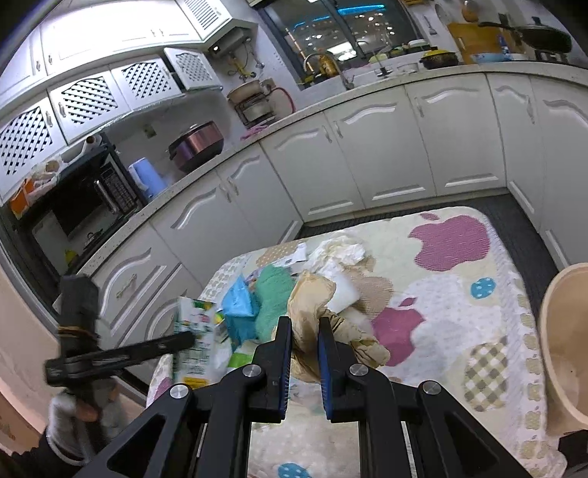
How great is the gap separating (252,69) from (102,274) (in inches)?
72.21

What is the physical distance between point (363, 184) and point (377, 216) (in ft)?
0.726

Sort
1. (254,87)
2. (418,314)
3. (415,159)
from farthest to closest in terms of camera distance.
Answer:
1. (254,87)
2. (415,159)
3. (418,314)

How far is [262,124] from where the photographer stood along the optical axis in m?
1.698

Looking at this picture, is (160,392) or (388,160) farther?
(388,160)

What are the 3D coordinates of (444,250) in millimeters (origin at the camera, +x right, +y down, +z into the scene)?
(208, 11, 281)

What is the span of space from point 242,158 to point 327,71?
38.68 inches

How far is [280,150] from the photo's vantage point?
55.44 inches

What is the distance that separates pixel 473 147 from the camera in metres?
0.923

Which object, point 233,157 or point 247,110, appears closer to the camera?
point 233,157

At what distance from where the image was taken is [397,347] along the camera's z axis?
20.9 cm

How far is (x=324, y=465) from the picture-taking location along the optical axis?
0.136 meters

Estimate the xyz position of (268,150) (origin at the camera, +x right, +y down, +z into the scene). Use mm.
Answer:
(-164, -567, 1437)

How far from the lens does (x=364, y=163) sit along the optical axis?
1.269 m

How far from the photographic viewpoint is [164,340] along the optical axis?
0.192 m

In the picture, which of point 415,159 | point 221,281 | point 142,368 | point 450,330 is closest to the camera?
point 450,330

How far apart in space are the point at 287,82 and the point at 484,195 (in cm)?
160.2

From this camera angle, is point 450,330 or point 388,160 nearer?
point 450,330

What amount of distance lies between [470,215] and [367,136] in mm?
1006

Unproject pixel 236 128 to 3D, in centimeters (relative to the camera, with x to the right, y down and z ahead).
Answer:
(-47.1, -92.8, 178.0)

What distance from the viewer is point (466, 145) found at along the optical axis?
0.938 meters

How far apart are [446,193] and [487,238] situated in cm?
112.3

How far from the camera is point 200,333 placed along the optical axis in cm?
22.9
